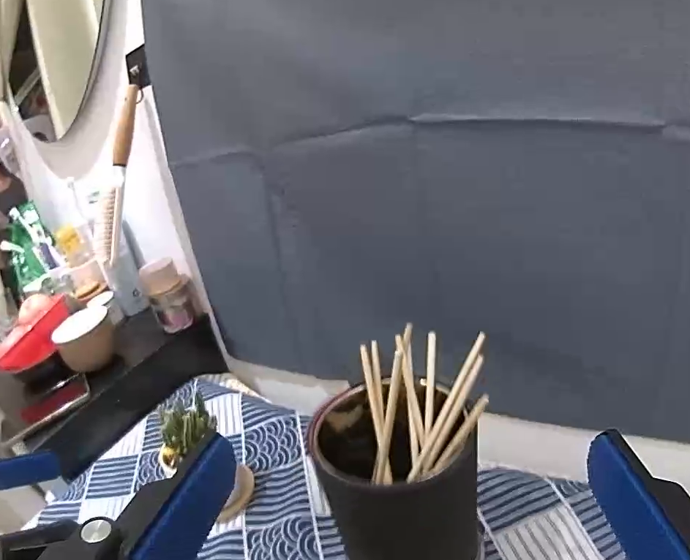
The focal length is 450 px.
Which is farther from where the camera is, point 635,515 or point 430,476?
point 430,476

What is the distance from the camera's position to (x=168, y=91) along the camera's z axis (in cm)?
53.1

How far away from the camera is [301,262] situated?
0.52 m

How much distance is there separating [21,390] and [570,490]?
31.32 inches

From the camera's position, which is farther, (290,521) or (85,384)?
(85,384)

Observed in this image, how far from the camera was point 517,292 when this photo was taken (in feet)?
1.25

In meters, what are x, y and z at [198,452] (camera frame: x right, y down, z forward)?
(-0.037, 0.041, 0.100)

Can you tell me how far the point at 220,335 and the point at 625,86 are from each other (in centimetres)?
63.2

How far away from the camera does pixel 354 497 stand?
0.23 meters

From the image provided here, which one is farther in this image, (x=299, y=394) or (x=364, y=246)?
(x=299, y=394)

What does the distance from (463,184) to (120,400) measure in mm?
522

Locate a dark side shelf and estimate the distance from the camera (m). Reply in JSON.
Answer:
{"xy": [115, 389], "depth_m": 0.556}

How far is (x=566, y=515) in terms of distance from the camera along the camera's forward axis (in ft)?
1.06

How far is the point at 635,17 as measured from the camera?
0.23 meters

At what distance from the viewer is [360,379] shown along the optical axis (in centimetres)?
55.3

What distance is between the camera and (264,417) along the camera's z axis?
53.2 cm

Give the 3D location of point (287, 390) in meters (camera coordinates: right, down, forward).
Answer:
(-0.088, 0.162, 0.649)

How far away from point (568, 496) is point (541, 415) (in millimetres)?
101
